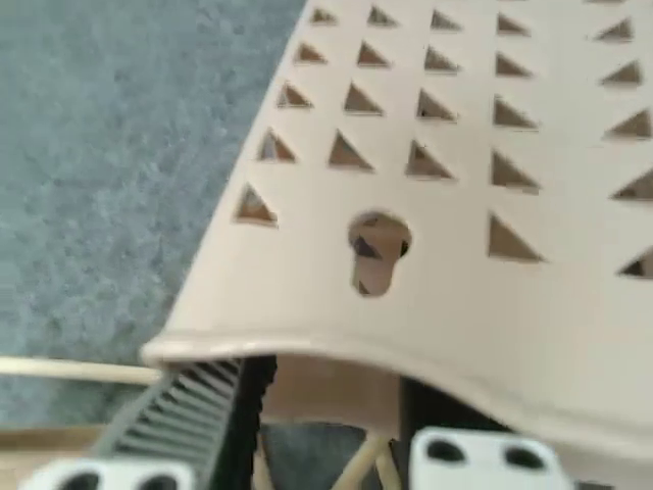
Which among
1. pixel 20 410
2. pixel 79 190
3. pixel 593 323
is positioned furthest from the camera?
pixel 79 190

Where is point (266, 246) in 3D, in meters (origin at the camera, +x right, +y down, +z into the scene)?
(-0.013, 0.000, 0.102)

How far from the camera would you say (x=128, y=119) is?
229mm

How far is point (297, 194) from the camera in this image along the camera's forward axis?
4.29 inches

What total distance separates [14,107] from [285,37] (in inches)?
5.80

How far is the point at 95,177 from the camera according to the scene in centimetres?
21.5

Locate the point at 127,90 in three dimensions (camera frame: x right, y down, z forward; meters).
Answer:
(-0.102, -0.081, 0.239)

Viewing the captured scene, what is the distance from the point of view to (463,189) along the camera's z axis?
0.349ft

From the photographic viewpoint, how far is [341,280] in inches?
3.70

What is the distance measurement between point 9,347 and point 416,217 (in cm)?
16.9

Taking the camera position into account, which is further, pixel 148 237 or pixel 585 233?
pixel 148 237

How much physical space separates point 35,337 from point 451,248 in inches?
6.57

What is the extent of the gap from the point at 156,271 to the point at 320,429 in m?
0.090

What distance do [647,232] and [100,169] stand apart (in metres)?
0.213

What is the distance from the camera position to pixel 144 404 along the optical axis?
0.087m

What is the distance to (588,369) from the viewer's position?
0.082 meters

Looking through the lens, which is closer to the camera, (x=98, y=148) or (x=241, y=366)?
(x=241, y=366)

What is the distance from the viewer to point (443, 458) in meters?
0.075

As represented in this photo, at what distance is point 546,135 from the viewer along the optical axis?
114 mm

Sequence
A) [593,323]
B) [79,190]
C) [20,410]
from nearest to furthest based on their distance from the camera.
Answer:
1. [593,323]
2. [20,410]
3. [79,190]

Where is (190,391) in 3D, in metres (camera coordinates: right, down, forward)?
(-0.027, 0.028, 0.091)

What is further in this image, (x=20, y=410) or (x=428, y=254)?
(x=20, y=410)

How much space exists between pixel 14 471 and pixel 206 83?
18.3cm
